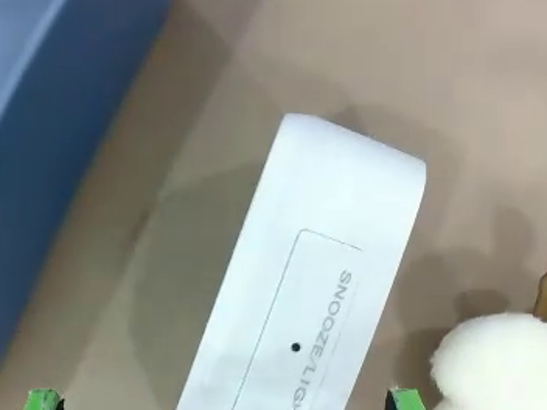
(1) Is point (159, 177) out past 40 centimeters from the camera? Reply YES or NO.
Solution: NO
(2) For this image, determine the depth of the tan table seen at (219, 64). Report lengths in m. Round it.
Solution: Depth: 0.24 meters.
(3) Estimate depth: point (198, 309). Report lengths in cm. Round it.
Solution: Roughly 23 centimeters from the viewpoint.
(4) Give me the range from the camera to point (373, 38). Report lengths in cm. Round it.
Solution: 24 centimeters, roughly.
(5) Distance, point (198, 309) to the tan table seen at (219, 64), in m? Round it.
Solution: 0.11 meters
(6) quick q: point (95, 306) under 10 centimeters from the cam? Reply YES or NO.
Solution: NO
